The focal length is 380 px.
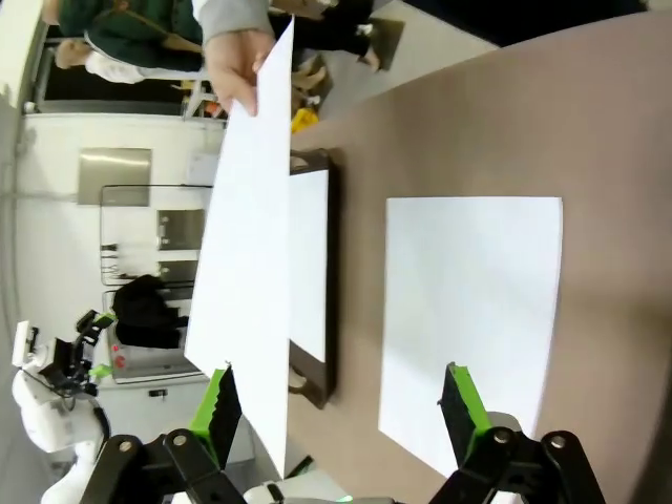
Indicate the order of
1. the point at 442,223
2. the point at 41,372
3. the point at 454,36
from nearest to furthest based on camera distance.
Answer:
1. the point at 442,223
2. the point at 41,372
3. the point at 454,36

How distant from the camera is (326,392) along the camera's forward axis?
54.0 cm

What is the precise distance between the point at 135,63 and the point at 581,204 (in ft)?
5.825

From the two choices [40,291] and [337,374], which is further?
[40,291]

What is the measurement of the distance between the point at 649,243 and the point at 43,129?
4625 millimetres

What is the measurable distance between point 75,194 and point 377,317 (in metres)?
4.090

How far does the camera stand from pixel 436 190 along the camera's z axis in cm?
36.6

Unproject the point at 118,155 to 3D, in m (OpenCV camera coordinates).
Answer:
(-2.375, -1.150, 3.467)

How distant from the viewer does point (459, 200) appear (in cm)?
34.1

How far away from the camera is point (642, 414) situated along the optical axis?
18.8 cm

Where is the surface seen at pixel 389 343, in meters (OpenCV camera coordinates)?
(0.059, 0.096, 0.442)

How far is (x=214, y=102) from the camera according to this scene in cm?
271.3

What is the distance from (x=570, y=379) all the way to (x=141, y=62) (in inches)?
72.13

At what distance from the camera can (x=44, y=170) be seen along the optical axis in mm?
3068

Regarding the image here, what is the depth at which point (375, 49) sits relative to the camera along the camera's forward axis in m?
1.842

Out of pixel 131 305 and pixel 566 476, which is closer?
pixel 566 476

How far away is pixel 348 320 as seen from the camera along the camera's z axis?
519 mm

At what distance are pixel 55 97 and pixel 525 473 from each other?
474.2 cm

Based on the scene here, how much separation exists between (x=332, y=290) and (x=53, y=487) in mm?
770

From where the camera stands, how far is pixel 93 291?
3.502m

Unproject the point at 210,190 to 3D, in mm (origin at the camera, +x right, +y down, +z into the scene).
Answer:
(-1440, -809, 4012)

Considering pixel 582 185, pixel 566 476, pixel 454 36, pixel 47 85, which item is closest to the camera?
pixel 566 476
